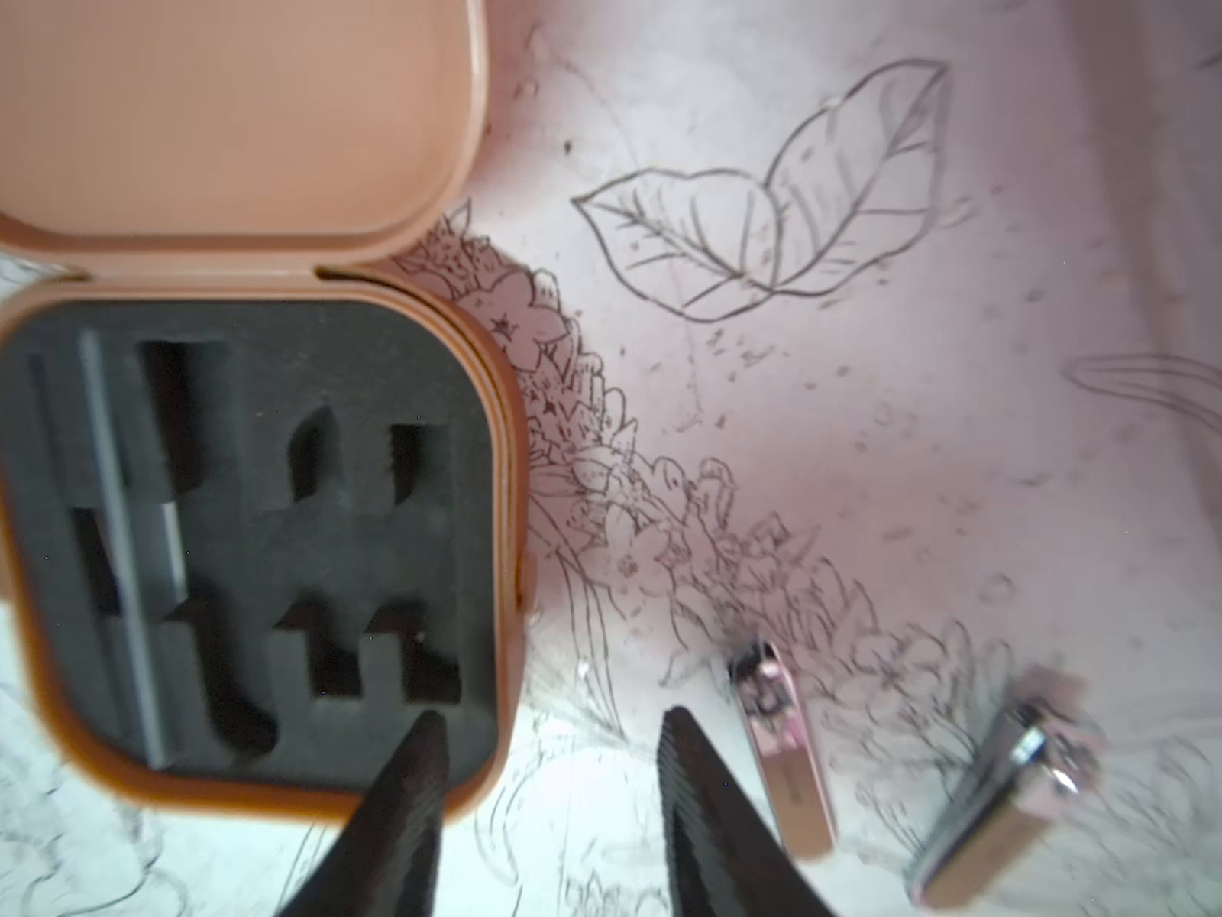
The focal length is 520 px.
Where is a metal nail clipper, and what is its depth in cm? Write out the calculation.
Location: (760, 676)
Edge pixels: (756, 759), (810, 741)
Size in pixels = √((810 - 756)² + (759 - 741)²) = 57 px
Real size ≈ 1.1 cm
Depth = focal length × real size / size in pixels = 520 × 1.1 / 57 = 10.0 cm
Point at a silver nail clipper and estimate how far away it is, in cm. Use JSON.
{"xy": [1035, 769], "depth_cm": 10.5}
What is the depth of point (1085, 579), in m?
0.104
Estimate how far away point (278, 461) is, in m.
0.099
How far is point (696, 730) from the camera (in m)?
0.087
